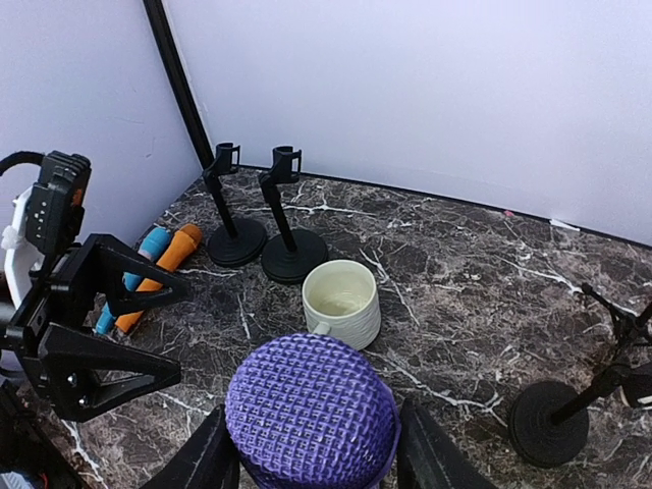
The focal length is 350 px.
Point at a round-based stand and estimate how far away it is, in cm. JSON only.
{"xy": [546, 445], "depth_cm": 29.4}
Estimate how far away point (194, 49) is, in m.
0.66
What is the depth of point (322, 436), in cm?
7.2
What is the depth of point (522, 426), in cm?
32.0
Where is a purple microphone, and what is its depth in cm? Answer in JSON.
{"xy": [313, 423], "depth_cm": 7.4}
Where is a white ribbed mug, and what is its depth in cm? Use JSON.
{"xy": [338, 290], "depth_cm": 46.5}
